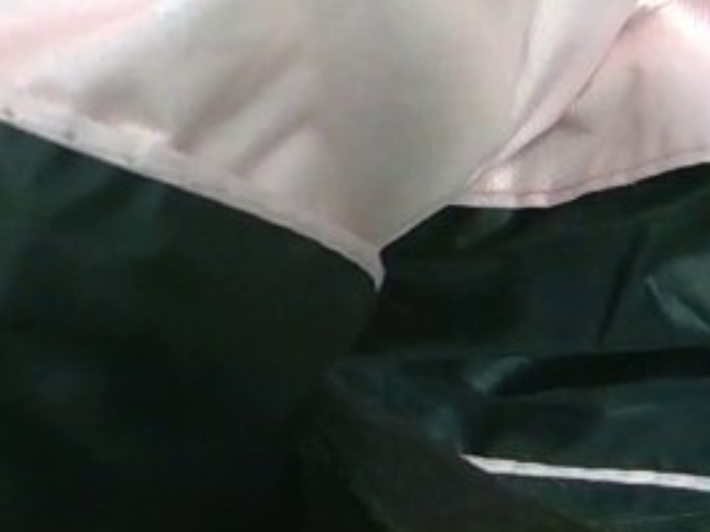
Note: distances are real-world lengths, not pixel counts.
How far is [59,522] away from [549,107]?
71mm

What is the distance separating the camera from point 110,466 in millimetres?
86

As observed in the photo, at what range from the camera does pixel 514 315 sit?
0.157m

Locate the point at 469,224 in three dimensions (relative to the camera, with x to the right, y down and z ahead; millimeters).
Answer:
(13, -5, 149)

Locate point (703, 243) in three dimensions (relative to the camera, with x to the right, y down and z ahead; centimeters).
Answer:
(4.2, -0.3, 15.8)

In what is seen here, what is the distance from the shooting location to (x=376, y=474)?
9.1cm

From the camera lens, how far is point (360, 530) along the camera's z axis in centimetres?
8.0

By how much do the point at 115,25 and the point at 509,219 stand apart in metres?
0.083

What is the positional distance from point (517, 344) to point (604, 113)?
0.035 metres

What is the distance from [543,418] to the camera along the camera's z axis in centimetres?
16.6

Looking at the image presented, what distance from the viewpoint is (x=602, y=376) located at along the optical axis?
0.165 m

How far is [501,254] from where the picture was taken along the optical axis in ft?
0.499

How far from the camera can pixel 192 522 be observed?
93 mm

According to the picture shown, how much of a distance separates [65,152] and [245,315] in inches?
0.79

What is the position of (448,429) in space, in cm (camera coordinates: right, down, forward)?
(1.1, 2.2, 16.4)

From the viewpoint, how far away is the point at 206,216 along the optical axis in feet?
0.271

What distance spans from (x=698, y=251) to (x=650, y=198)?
0.010 m
